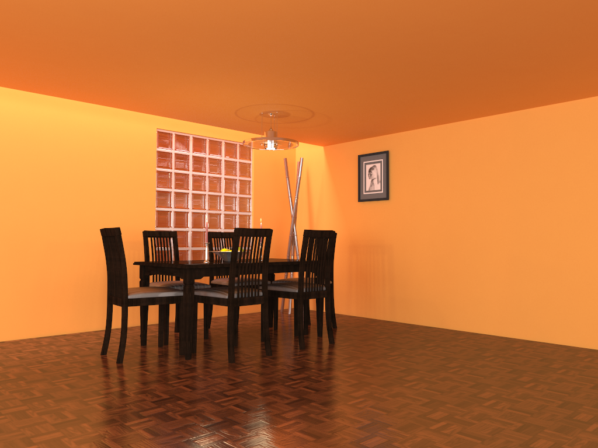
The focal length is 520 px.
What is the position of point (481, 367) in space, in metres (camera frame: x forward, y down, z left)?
(2.97, 0.82, -1.05)

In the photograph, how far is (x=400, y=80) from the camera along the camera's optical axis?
320 cm

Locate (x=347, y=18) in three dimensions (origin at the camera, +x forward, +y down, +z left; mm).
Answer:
(2309, -918, -217)

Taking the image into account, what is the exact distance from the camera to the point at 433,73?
306 cm

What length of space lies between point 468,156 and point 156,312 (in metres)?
2.95

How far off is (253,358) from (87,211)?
1930mm

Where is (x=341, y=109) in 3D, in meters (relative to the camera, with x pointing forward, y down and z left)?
(3.89, -0.86, -0.32)

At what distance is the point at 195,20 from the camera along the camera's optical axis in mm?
2333

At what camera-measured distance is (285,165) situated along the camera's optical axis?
17.4 feet

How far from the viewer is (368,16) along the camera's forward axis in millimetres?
2283

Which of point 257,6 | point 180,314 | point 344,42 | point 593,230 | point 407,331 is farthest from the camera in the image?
point 407,331

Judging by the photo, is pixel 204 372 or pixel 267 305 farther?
pixel 267 305

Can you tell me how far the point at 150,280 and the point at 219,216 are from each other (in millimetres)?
935

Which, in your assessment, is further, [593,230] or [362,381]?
[593,230]

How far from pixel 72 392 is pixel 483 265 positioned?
304 centimetres

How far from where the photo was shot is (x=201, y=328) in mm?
4266

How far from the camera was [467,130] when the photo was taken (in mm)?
4210

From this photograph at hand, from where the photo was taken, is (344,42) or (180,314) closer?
(344,42)

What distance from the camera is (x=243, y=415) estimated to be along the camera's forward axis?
7.02 ft

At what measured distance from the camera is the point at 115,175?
4.29 metres

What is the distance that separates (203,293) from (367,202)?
2.20m

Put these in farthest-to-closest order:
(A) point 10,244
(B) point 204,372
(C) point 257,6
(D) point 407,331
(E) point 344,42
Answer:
1. (D) point 407,331
2. (A) point 10,244
3. (B) point 204,372
4. (E) point 344,42
5. (C) point 257,6

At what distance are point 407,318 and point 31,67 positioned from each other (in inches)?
135
